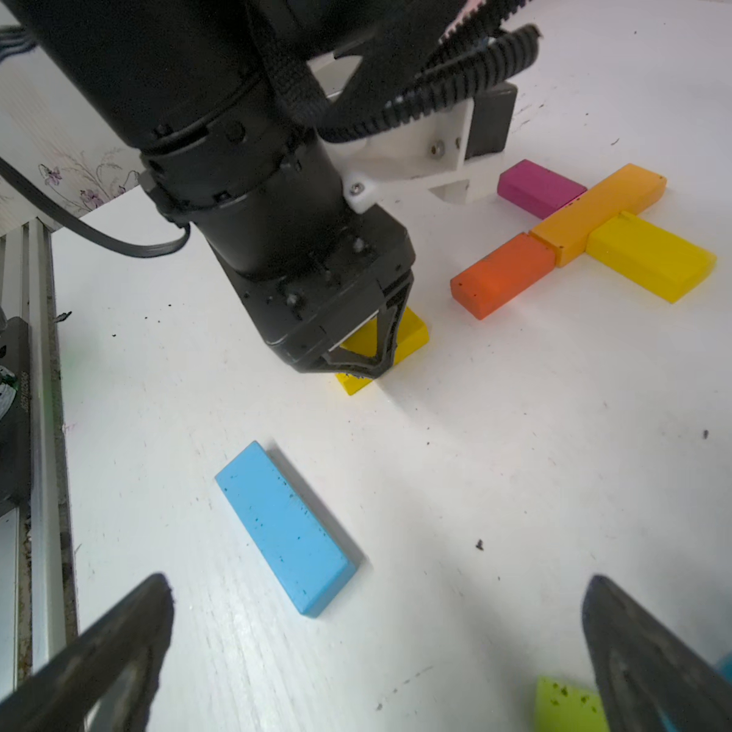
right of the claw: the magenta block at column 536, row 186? Yes
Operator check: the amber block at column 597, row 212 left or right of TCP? Right
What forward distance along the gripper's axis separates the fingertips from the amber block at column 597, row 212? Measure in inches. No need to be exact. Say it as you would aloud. Nine inches
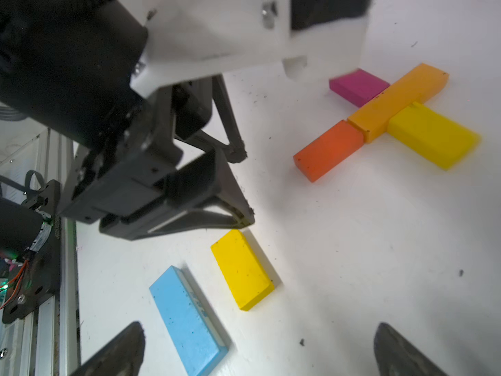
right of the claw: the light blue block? No
